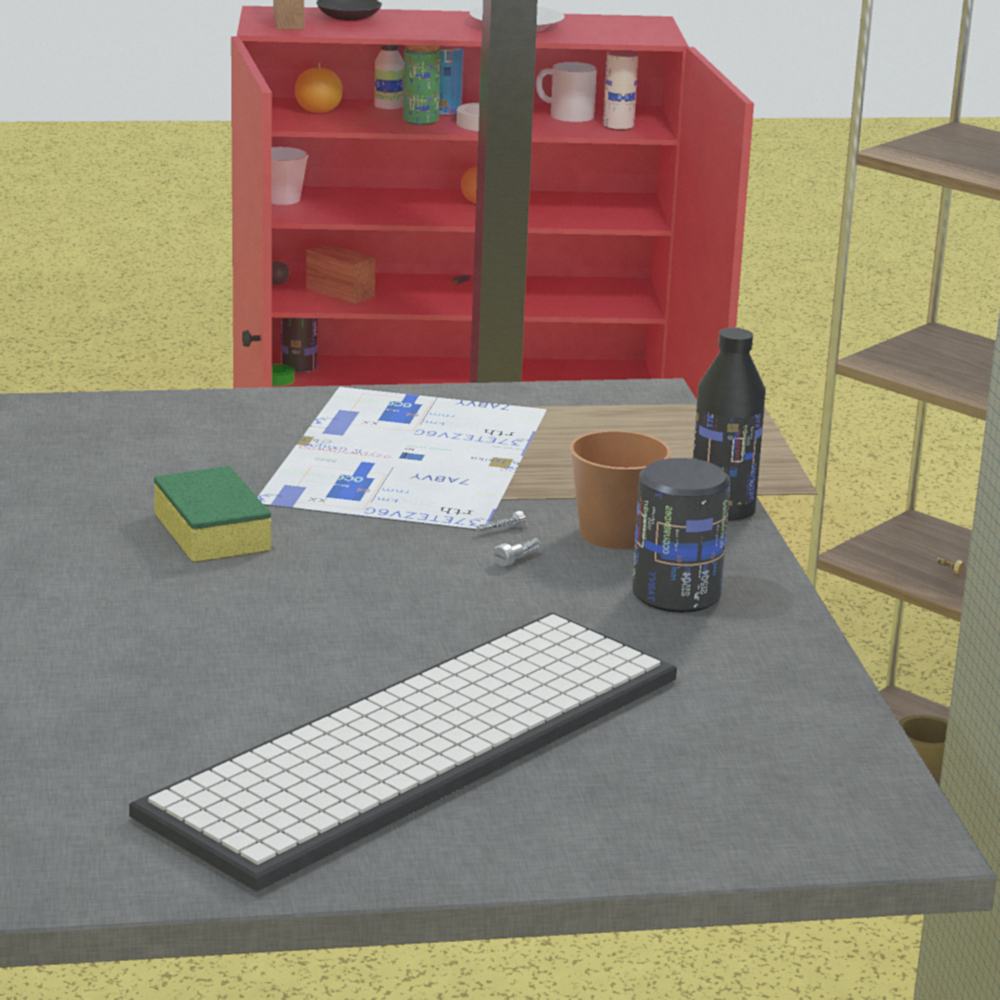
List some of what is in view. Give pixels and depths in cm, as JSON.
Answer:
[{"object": "sponge", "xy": [212, 513], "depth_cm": 206.5}, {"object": "bolt", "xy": [515, 520], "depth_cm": 214.4}]

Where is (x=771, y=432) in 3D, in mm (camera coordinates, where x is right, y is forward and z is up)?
(263, 2376, 65)

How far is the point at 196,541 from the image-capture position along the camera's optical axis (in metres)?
2.05

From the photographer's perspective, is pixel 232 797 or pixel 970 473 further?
pixel 970 473

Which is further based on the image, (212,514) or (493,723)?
(212,514)

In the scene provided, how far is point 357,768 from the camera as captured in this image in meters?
1.72

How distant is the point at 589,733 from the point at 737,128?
2175mm

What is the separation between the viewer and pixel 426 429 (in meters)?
2.35

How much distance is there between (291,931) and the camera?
1.58 m

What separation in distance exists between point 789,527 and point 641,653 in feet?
8.04

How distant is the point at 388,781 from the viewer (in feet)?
5.60

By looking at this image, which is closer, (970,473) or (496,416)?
(496,416)

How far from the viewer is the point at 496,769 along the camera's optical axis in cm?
175.6

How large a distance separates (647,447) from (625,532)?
0.278ft

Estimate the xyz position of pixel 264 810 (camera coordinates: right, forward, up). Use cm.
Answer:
(-16.0, 166.5, -21.1)

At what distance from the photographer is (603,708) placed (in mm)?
1834

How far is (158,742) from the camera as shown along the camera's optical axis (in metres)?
1.78

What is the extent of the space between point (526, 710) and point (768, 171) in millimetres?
4768
